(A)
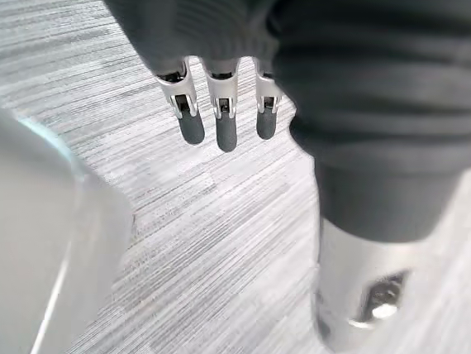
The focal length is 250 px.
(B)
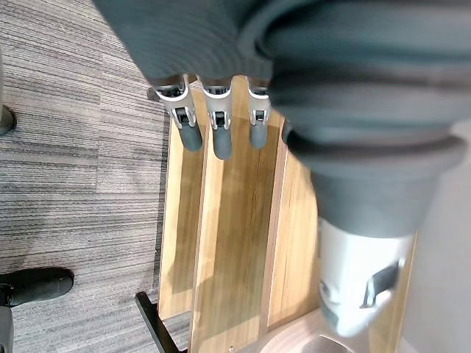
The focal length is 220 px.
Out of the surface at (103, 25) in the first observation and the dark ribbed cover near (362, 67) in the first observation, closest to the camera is the dark ribbed cover near (362, 67) in the first observation.
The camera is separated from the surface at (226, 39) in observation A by 7.1 cm.
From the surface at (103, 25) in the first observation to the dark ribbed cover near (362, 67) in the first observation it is 58.5 cm.
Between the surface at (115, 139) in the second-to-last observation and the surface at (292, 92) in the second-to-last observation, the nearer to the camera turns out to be the surface at (292, 92) in the second-to-last observation.
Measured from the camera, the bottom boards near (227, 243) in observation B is 37.6 cm away.
